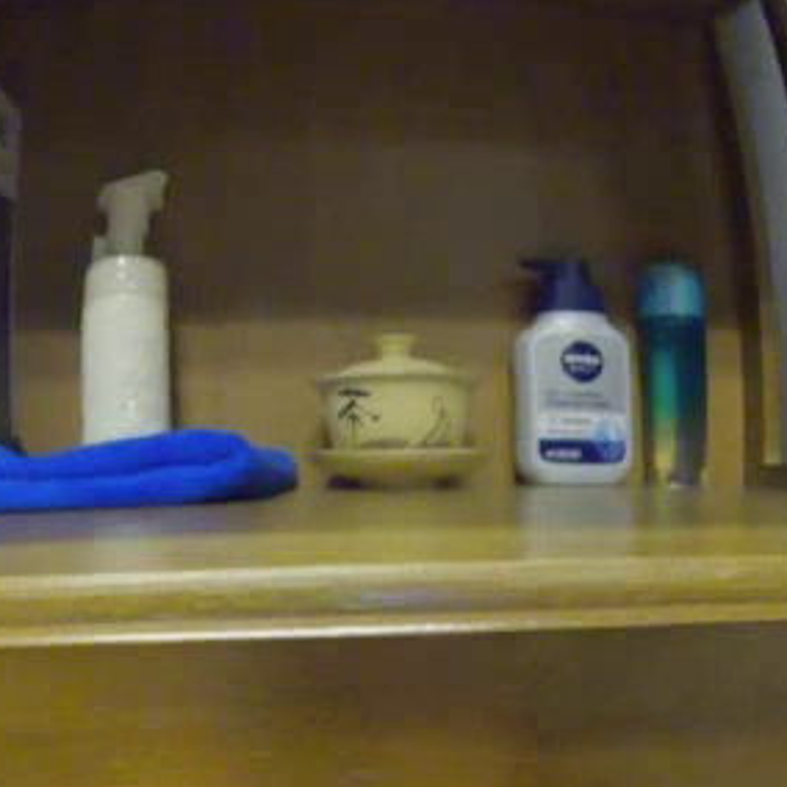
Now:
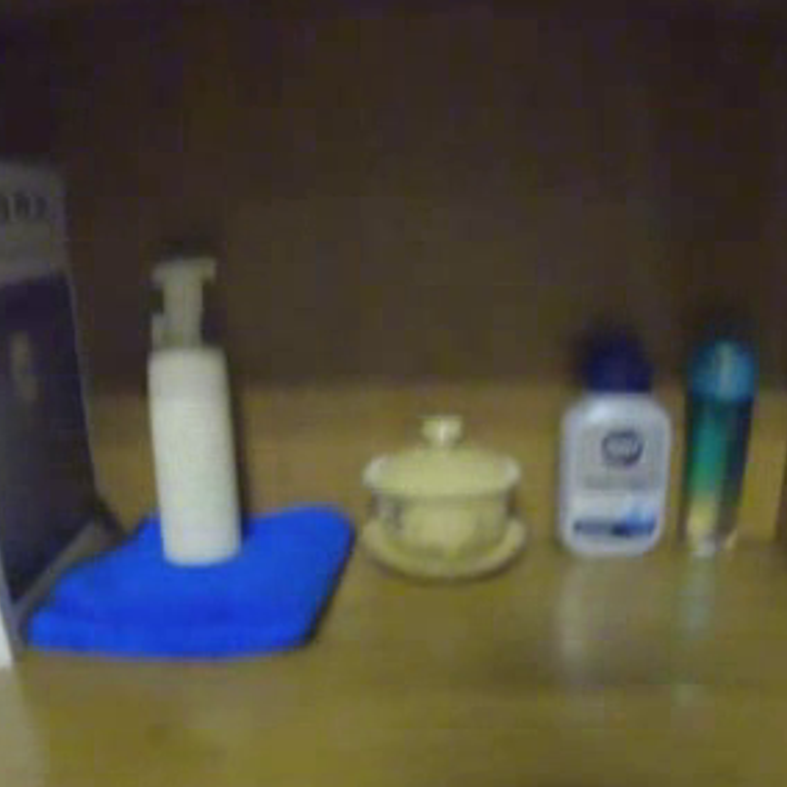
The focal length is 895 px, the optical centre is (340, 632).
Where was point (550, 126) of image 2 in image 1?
[487, 87]
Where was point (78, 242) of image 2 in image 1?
[28, 176]
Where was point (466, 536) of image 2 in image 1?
[427, 427]
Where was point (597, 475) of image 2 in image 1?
[559, 391]
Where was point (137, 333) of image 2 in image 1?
[74, 265]
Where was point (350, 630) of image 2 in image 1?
[301, 502]
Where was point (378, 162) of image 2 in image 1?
[326, 112]
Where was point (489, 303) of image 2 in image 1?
[433, 239]
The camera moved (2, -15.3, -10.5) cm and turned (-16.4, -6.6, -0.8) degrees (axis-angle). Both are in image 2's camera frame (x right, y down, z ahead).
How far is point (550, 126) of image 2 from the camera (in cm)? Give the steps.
Match in image 1: (487, 87)
Lens distortion: too large to triangulate
Estimated depth ≈ 39.2 cm
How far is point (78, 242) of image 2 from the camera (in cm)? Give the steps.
Match in image 1: (28, 176)
Lens distortion: too large to triangulate
Estimated depth ≈ 44.0 cm
